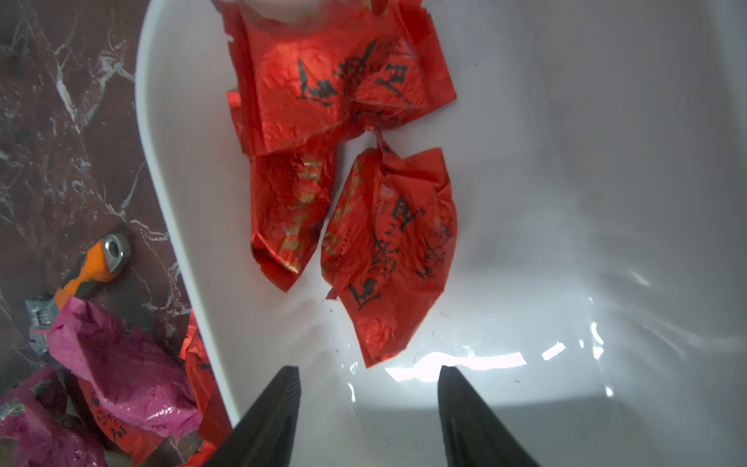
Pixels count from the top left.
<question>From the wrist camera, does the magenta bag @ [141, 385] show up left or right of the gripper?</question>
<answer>left</answer>
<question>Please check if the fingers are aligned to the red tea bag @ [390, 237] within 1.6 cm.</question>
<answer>No</answer>
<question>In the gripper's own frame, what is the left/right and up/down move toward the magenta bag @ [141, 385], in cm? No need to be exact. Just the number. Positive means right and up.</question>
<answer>[-16, -8]</answer>
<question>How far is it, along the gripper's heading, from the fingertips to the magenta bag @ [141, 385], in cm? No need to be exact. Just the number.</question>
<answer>5</answer>
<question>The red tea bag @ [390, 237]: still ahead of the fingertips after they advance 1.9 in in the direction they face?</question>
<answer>No</answer>
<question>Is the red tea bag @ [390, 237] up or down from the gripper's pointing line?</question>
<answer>up</answer>
